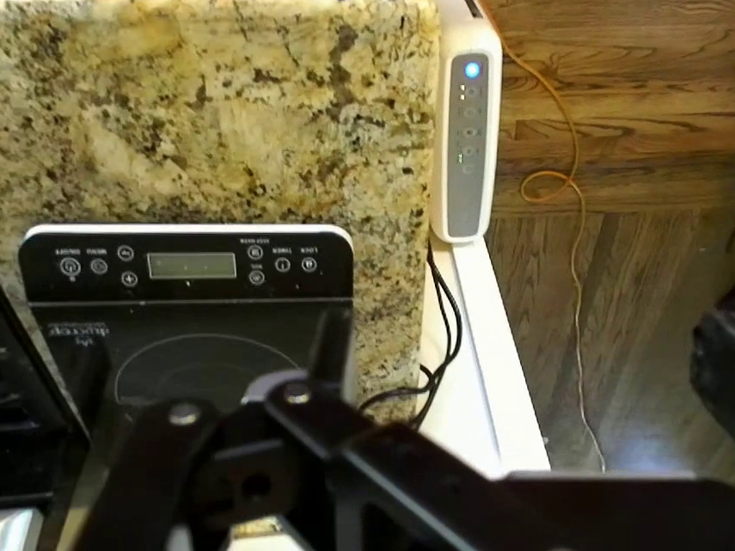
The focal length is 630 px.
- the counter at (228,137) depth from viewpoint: 553 mm
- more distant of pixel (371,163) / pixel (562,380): pixel (562,380)
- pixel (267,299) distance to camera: 603 mm
